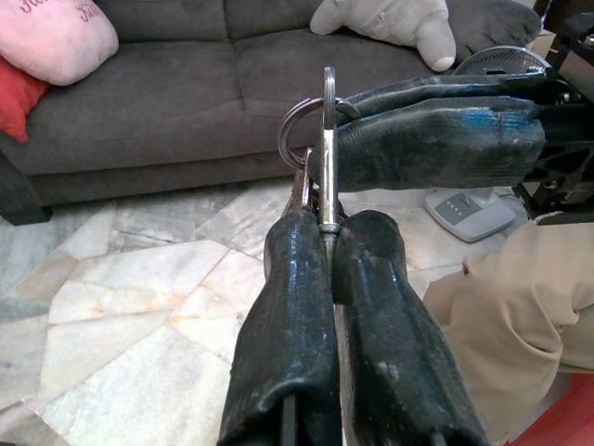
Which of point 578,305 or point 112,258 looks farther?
point 112,258

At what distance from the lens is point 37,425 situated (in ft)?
2.826

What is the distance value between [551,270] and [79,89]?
1.228 meters

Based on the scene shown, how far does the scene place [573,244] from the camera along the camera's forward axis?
446 mm

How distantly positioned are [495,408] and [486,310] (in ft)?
0.512

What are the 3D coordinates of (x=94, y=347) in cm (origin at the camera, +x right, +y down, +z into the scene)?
(-54.0, 32.8, 98.8)

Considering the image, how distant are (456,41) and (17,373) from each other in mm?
1568

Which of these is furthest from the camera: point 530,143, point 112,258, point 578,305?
point 112,258

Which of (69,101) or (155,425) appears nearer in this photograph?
(155,425)

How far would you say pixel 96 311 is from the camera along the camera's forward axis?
105.9 cm

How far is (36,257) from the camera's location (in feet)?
3.912

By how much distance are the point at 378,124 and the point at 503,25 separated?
55.71 inches

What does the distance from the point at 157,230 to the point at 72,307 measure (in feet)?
1.100

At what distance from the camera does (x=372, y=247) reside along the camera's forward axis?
0.079m

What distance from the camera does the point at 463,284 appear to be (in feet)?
1.539

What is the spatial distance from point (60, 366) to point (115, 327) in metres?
0.149

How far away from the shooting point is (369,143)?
4.88 inches

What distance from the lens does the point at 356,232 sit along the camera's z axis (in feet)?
0.281

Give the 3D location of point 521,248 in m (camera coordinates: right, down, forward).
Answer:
(0.263, 0.032, 0.447)

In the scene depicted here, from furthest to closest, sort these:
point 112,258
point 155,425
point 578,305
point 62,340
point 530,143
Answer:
point 112,258 > point 62,340 > point 155,425 > point 578,305 > point 530,143

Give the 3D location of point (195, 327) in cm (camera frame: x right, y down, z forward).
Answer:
(-28.2, 28.4, 101.8)

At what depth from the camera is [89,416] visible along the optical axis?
0.869m

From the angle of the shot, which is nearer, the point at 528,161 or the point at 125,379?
the point at 528,161
